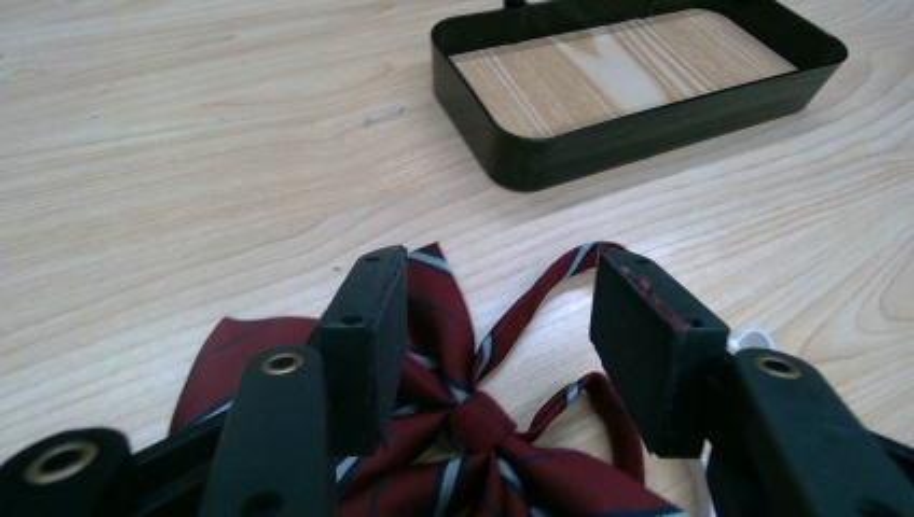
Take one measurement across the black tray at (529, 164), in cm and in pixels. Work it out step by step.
Physical size ≈ 20.6 cm
Edges: (449, 112), (837, 38)
Apparent size = sqrt((837 - 449)^2 + (112 - 38)^2) = 395 px
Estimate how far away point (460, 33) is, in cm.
24.0
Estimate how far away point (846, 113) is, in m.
0.254
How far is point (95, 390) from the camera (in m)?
0.149
